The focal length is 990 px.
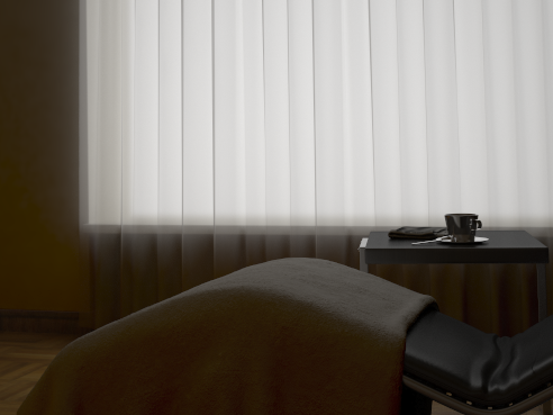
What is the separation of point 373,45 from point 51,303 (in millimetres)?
1828

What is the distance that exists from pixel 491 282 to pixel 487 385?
176 centimetres

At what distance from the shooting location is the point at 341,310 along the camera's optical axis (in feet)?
7.11

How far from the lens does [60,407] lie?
2263mm

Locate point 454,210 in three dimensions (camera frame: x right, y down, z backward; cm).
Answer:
(68, 1, -383)

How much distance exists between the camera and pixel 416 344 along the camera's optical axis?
2.20 meters

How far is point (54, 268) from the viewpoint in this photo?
14.6 feet

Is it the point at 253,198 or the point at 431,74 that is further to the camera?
the point at 253,198

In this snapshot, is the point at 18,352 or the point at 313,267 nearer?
the point at 313,267

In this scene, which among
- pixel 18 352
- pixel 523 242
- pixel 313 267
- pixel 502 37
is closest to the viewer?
pixel 313 267

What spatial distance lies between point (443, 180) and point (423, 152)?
135mm

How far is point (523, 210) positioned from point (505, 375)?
1697 millimetres

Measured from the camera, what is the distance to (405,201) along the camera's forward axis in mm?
3880

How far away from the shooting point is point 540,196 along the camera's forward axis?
149 inches

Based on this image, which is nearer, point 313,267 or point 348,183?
point 313,267

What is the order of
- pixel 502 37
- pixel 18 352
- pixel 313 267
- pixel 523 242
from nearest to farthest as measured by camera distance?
1. pixel 313 267
2. pixel 523 242
3. pixel 502 37
4. pixel 18 352

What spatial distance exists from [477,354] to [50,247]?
2.58 m

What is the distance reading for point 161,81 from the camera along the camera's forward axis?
4.12m

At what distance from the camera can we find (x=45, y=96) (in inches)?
173

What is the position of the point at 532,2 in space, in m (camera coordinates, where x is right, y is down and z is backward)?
(0.97, -0.77, -3.73)

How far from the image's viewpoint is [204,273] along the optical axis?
417cm

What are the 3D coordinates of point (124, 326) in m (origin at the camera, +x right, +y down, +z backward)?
(-0.34, 0.26, -2.25)

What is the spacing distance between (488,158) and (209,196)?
115 centimetres
